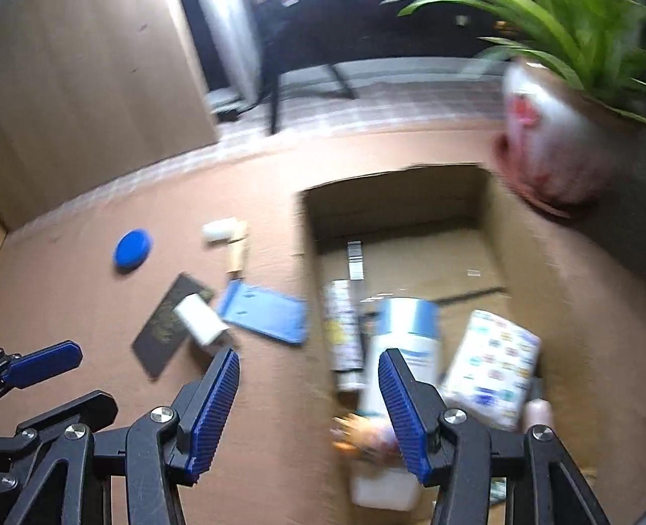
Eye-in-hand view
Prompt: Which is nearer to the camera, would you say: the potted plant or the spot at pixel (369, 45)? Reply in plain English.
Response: In the depth comparison of the potted plant and the spot at pixel (369, 45), the closer one is the potted plant.

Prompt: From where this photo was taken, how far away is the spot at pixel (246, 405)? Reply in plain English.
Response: The spot at pixel (246, 405) lies at roughly 21.3 centimeters from the camera.

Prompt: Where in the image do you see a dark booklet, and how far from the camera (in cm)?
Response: (165, 333), 25.3 centimeters

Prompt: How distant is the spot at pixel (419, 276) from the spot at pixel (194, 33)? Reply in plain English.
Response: The distance from the spot at pixel (194, 33) to the spot at pixel (419, 276) is 49.1 centimeters.

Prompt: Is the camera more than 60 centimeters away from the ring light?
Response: I can't spot any ring light.

